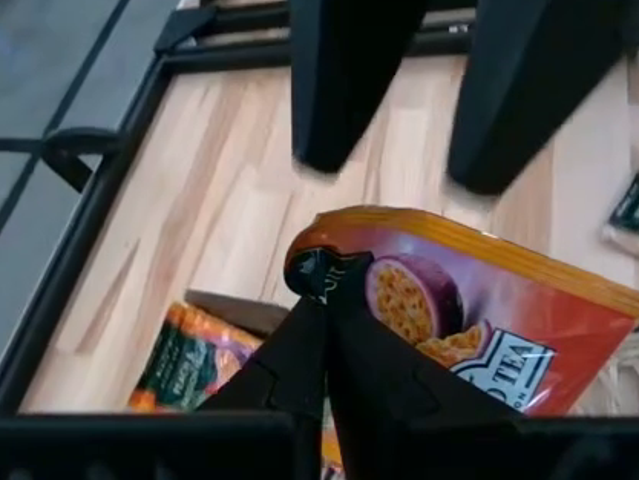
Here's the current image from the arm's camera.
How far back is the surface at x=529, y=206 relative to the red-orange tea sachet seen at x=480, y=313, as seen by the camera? Roughly 21.9cm.
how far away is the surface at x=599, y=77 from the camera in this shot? Roughly 8.0cm.
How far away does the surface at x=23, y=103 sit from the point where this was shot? Roughly 224.3cm.
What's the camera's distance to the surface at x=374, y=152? Roughly 39.1cm.
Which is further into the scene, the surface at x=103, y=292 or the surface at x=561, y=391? The surface at x=103, y=292.
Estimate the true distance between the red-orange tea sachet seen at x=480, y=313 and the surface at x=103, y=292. Roughly 36.4cm.
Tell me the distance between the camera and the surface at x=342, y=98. Roughly 10.6cm.
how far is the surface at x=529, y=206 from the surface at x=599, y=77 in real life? Roughly 26.9cm.
